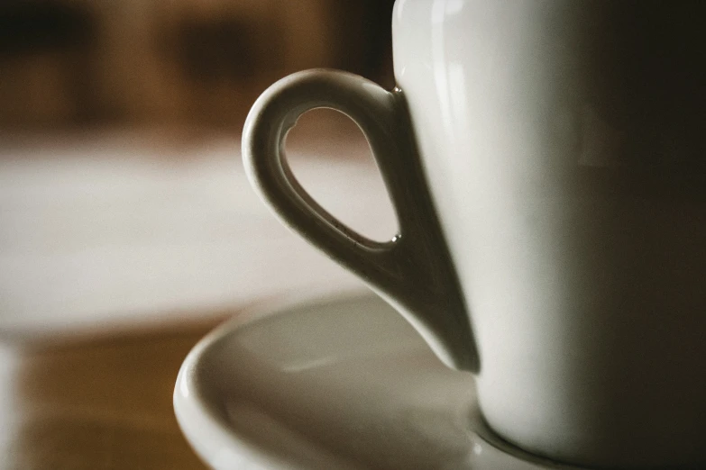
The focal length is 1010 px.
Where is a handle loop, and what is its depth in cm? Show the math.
Position in the image: (405, 184)
Edge pixels: (280, 81), (475, 370)
Size in the image = sqrt((475 - 280)**2 + (370 - 81)**2) = 349 px
Actual size ~ 4.9 cm
Distance from the camera = focal length * actual size / size in the image = 1010 * 4.9 / 349 = 14.2 cm
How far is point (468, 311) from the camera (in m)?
0.144
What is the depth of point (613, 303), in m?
0.126
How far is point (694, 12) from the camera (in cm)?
11.4
